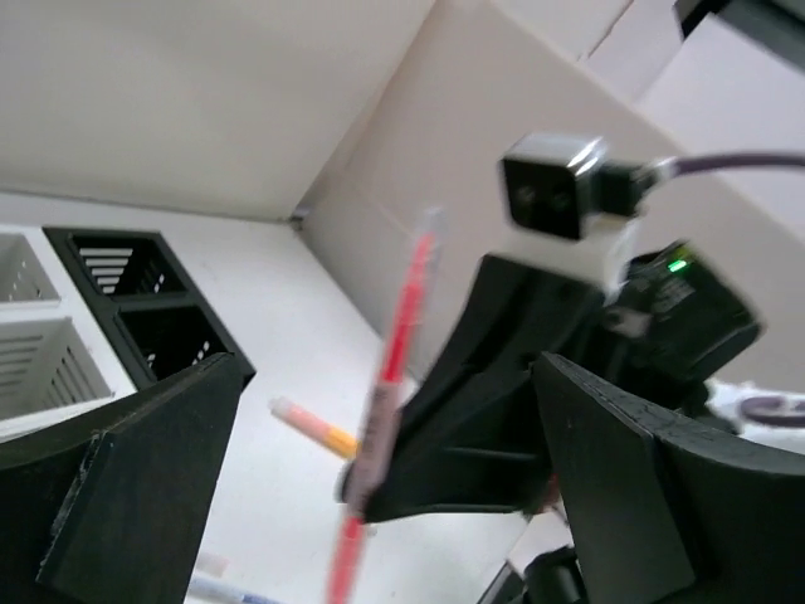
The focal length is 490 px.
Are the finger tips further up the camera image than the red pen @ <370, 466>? Yes
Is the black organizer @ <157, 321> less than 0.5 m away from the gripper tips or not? Yes
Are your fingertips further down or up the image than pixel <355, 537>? Up
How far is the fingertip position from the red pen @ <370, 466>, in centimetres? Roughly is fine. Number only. 4
